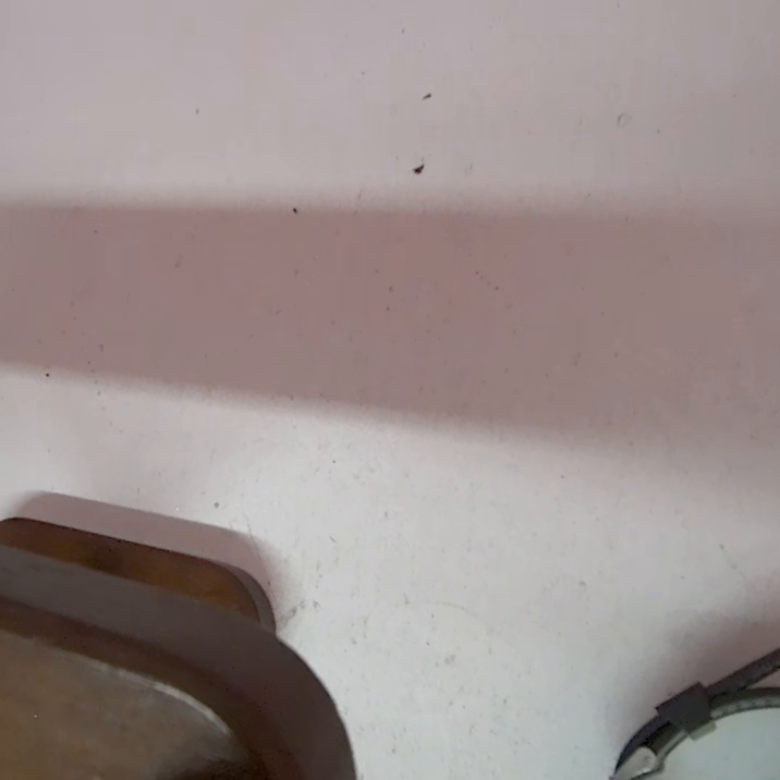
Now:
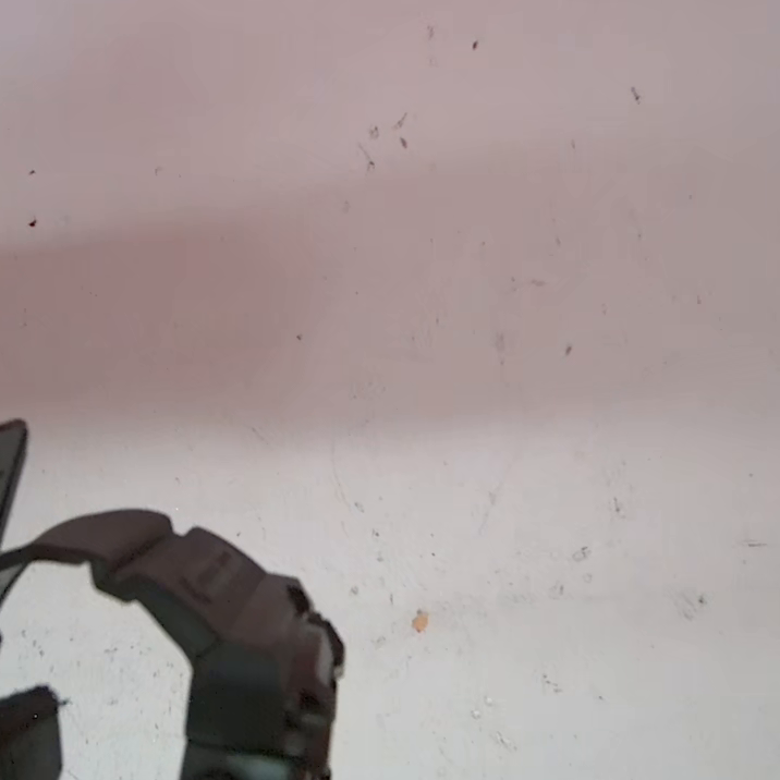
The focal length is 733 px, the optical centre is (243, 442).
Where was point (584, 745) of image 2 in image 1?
out of view
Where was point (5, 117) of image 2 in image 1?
[398, 12]
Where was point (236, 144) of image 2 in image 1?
[762, 92]
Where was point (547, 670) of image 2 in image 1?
out of view
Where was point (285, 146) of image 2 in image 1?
out of view
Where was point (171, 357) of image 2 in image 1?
[597, 404]
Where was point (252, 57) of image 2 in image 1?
out of view
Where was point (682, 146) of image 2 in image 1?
out of view
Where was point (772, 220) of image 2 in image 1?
out of view
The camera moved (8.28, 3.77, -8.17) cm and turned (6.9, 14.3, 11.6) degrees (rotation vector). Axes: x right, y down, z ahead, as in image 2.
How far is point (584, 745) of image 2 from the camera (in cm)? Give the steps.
Match in image 1: out of view, so can't triangulate
Estimated depth ≈ 26.3 cm
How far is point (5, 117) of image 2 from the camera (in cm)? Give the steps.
Match in image 1: (398, 12)
Lens distortion: small, but non-square pixels can throw off triangulation
Estimated depth ≈ 38.5 cm
